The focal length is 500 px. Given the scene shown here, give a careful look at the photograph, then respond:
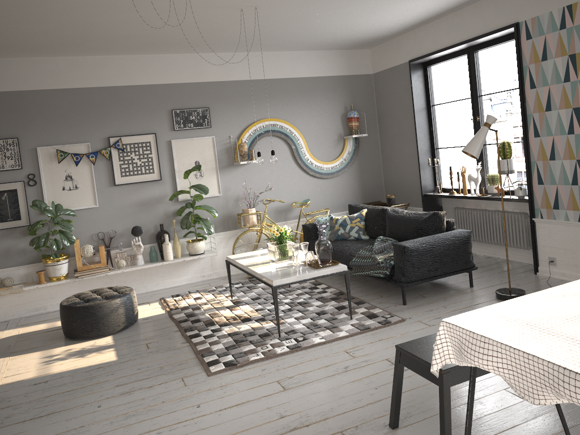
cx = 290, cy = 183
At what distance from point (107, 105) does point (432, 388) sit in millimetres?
4939

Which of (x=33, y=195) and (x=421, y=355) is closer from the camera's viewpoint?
(x=421, y=355)

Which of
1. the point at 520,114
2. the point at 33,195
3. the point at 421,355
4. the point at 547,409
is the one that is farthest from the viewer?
the point at 520,114

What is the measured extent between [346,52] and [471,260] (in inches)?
151

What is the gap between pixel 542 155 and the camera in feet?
16.7

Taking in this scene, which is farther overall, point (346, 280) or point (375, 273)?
point (375, 273)

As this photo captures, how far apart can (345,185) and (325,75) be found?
165cm

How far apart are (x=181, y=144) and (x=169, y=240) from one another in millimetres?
1248

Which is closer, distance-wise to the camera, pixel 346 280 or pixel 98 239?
pixel 346 280

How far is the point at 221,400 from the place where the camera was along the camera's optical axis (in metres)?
3.26

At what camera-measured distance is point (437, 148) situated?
22.5 feet

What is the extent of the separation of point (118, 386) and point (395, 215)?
11.1ft

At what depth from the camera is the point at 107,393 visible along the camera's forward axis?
3559mm

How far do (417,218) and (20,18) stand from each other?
4265 millimetres

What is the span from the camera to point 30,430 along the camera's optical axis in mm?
3141

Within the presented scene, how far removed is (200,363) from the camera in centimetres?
391

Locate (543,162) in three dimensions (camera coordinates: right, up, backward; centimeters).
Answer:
(257, 21, -508)

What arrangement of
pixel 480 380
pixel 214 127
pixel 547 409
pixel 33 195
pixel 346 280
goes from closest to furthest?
pixel 547 409 → pixel 480 380 → pixel 346 280 → pixel 33 195 → pixel 214 127

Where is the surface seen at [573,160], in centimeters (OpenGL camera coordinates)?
(270, 22, -477)

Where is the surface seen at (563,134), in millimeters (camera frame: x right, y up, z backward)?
(2635, 470, -4831)

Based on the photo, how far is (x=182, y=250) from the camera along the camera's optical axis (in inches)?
259

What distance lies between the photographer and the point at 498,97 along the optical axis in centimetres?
4483

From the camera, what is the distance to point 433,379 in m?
2.43
